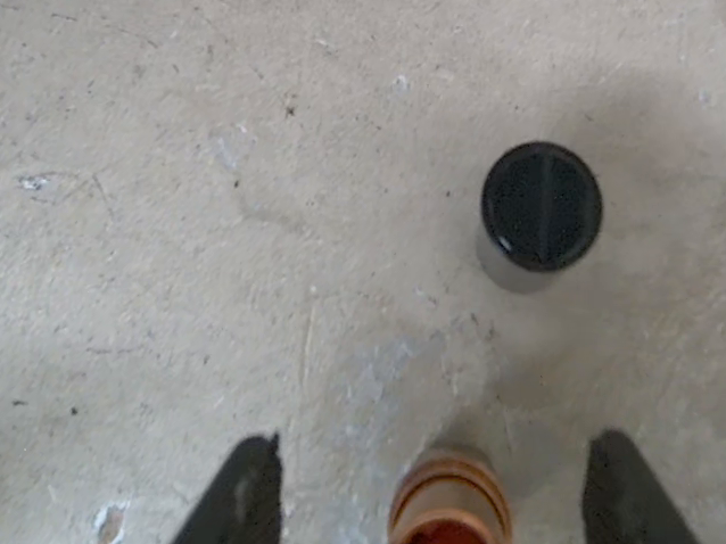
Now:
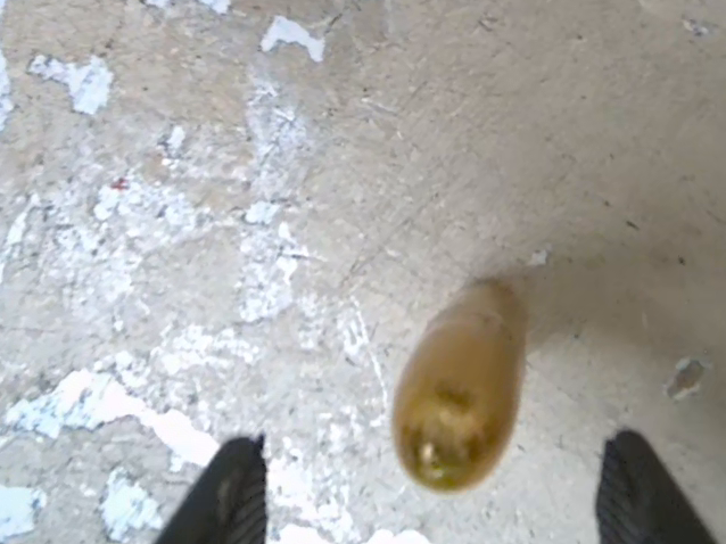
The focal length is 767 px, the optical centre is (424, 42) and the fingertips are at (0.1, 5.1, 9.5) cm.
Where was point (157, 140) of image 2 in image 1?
out of view
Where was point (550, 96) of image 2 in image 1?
out of view
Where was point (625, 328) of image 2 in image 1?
[36, 514]
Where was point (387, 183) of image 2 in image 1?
out of view
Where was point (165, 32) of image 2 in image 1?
out of view
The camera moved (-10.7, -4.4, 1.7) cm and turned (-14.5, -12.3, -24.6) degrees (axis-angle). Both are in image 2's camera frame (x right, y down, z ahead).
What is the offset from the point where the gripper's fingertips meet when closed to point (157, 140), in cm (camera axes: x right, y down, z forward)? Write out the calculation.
Match in image 1: out of view, so can't triangulate
Estimated depth ≈ 18.8 cm
Right of the camera ≈ -6.6 cm
Down from the camera ≈ 2.2 cm
Offset = (right, down, depth) − fingertips = (-6.6, 2.2, 18.8) − (0.1, 5.1, 9.5) = (-6.7, -2.9, 9.3) cm
If I closed now, would that point be between the fingertips? no
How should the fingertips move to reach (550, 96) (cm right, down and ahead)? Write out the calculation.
Match in image 1: out of view, so can't triangulate
Estimated depth ≈ 17.6 cm
Right of the camera = (x − centre x) × depth / focal length = (550 − 424) × 17.6 / 767 = 2.9 cm
Down from the camera = (y − centre y) × depth / focal length = (96 − 42) × 17.6 / 767 = 1.2 cm
Offset = (right, down, depth) − fingertips = (2.9, 1.2, 17.6) − (0.1, 5.1, 9.5) = (2.8, -3.9, 8.1) cm
If I closed now, would that point be between the fingertips? no
